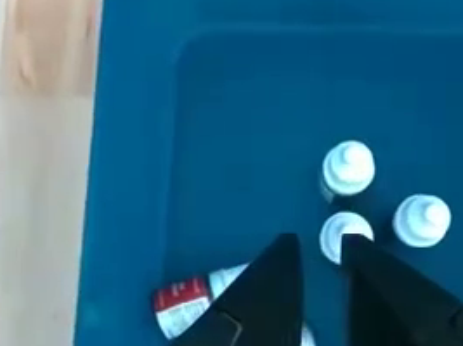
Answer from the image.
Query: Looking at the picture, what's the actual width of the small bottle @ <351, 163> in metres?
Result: 0.019 m
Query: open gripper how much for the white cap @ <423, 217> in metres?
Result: 0.020 m
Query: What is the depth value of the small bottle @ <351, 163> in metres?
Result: 0.194 m
